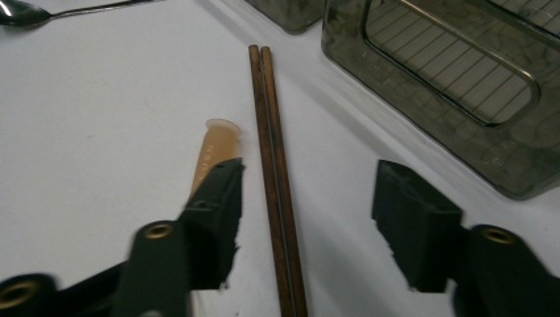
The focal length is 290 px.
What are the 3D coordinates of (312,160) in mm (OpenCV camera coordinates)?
(18, 1, 163)

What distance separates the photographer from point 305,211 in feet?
0.490

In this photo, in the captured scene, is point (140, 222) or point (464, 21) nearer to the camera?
point (464, 21)

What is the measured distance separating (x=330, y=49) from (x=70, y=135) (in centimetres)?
17.8

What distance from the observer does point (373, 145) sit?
6.45 inches

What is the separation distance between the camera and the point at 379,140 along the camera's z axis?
0.541 feet

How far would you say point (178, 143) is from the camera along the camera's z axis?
0.577 feet

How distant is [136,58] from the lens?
21.3 cm

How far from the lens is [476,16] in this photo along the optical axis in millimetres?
107

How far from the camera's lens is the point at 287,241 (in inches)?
5.48

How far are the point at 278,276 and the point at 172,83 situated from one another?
14.5 cm

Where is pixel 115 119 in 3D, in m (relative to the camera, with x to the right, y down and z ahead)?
(-0.109, -0.026, 0.189)

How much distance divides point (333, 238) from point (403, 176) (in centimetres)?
6.7

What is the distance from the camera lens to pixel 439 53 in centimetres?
18.9

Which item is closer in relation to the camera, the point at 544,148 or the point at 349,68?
the point at 544,148

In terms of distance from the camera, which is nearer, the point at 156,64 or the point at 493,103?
the point at 493,103

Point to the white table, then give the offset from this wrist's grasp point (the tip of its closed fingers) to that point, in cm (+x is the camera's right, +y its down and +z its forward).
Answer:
(99,132), offset (-12.5, -2.3, 7.2)

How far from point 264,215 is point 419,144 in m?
0.096
